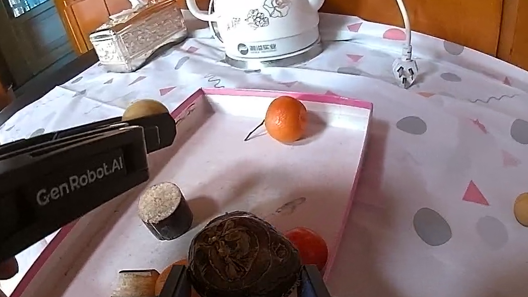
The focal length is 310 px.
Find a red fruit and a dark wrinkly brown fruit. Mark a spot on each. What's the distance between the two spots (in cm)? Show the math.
Red fruit: pixel (308, 246), depth ≈ 16.8 cm
Dark wrinkly brown fruit: pixel (242, 266), depth ≈ 10.8 cm
Gap across the image ≈ 3.7 cm
Depth gap = 16.8 − 10.8 = 6.0 cm
Straight-line distance = √(gap across the image² + depth gap²) = √(3.7² + 6.0²) = 7.0 cm
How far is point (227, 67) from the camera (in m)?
0.431
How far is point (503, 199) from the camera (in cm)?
18.7
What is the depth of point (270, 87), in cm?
34.5
